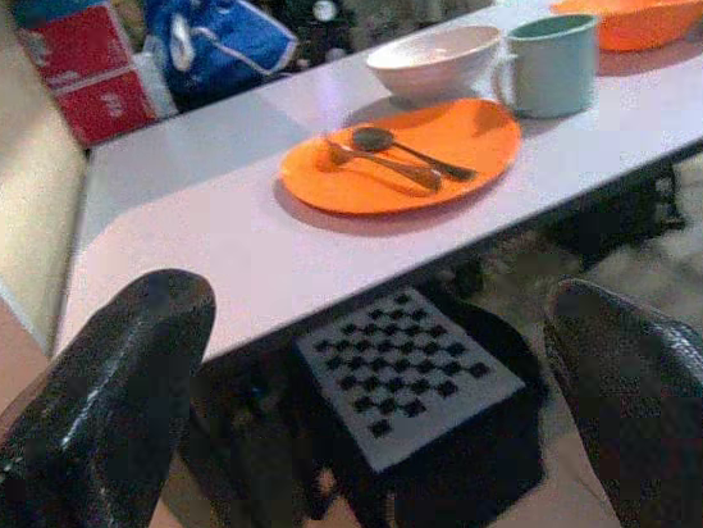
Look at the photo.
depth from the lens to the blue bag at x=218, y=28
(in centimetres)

Estimated at 92.6cm.

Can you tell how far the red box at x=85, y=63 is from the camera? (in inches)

32.1in, roughly.

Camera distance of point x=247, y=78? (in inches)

The depth is 38.0in.

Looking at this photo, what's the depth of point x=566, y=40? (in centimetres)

I'd say 45.6cm.

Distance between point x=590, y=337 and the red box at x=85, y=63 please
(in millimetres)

roughly 927mm

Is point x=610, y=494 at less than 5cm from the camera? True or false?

false

